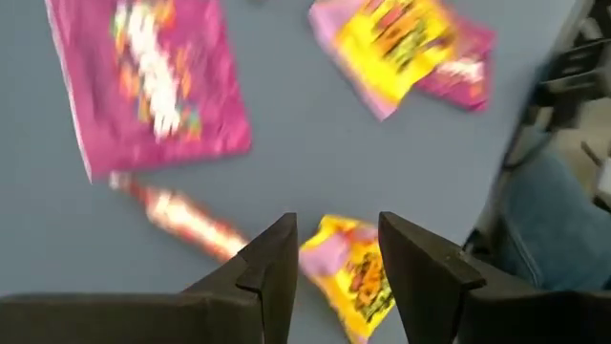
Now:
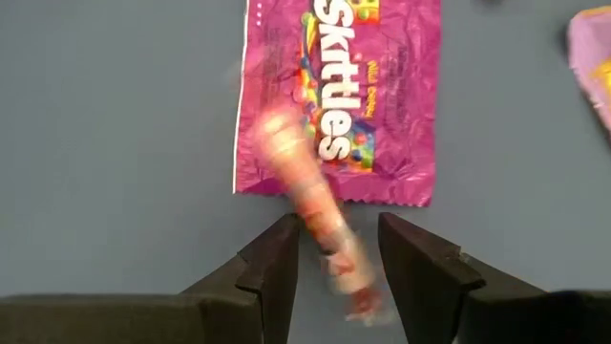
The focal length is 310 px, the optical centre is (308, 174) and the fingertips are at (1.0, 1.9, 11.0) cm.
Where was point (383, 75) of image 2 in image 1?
[191, 57]
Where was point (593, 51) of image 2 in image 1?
[327, 27]
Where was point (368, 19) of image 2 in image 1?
[166, 19]
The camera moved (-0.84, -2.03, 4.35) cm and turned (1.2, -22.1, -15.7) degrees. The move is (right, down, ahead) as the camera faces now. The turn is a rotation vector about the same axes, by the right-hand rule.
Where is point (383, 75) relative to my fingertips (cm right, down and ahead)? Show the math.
Same point in image 1: (191, 57)
Lens distortion: small
With the camera's turn undone = (191, 57) rotated by (-1.2, 22.1, 15.7) degrees = (347, 60)
Parallax in x = 347 - 383 = -36 px
Pixels from centre = 347 - 308 = 39 px
Depth = (focal length * move right - pixels from centre * move ahead) / parallax = (310 * (-0.84) - 39 * 4.35) / (-36) = (-260.4 - 169.65) / (-36) = -430.05 / (-36) = 11.9 cm
Right of the camera = (x - centre x) * depth / focal length = (383 - 308) * 11.9 / 310 = 2.9 cm
Down from the camera = (y - centre y) * depth / focal length = (75 - 174) * 11.9 / 310 = -3.8 cm
Offset = (right, down, depth) - fingertips = (2.9, -3.8, 11.9) - (1.0, 1.9, 11.0) = (1.9, -5.7, 0.9) cm
Between the fingers? no
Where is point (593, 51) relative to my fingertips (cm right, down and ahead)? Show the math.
Same point in image 1: (327, 27)
Lens distortion: small
With the camera's turn undone = (327, 27) rotated by (-1.2, 22.1, 15.7) degrees = (500, 45)
Parallax in x = 500 - 593 = -93 px
Pixels from centre = 500 - 308 = 192 px
Depth = (focal length * move right - pixels from centre * move ahead) / parallax = (310 * (-0.84) - 192 * 4.35) / (-93) = (-260.4 - 835.2) / (-93) = -1095.6 / (-93) = 11.8 cm
Right of the camera ≈ 11.0 cm
Down from the camera ≈ -4.8 cm
Offset = (right, down, depth) - fingertips = (11.0, -4.8, 11.8) - (1.0, 1.9, 11.0) = (10.0, -6.7, 0.8) cm
Between the fingers? no
